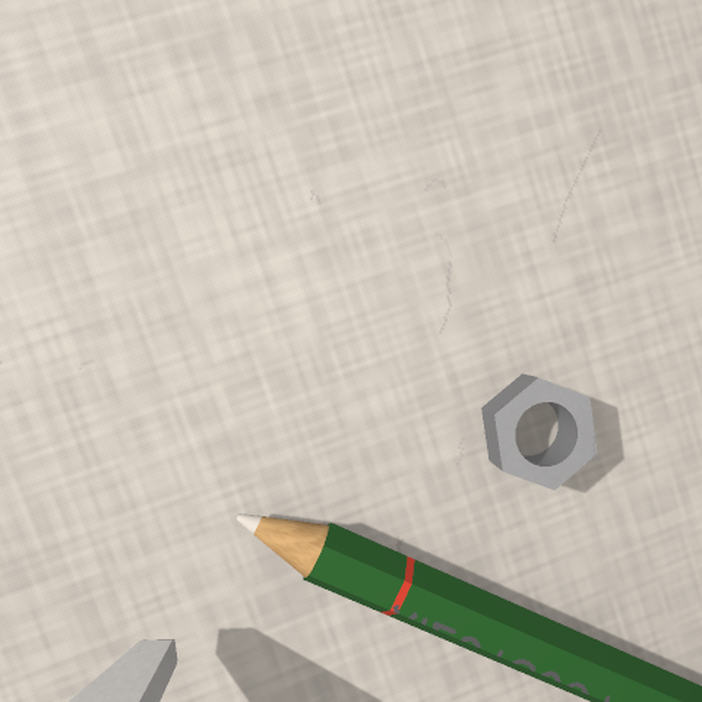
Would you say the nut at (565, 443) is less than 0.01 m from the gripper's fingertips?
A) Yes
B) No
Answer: B)
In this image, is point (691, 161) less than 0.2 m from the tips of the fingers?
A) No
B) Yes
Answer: B)
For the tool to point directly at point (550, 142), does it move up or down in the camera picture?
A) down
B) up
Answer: B)
